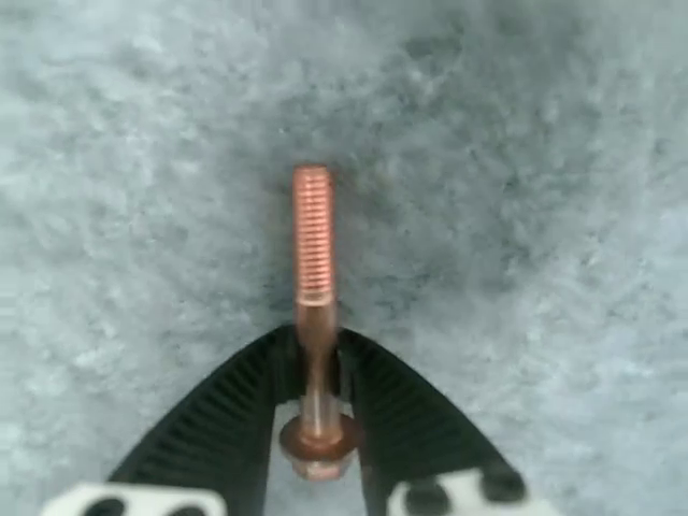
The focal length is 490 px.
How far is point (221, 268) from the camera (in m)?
0.118
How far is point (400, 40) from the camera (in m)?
0.095
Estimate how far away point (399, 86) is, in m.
0.099
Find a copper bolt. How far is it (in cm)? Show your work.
Location: (314, 248)
Endpoints: (317, 166), (317, 478)
Span in the image = 478 - 166 = 312 px
Real span ≈ 7.4 cm
Distance = focal length × real span / span in the image = 490 × 7.4 / 312 = 11.6 cm
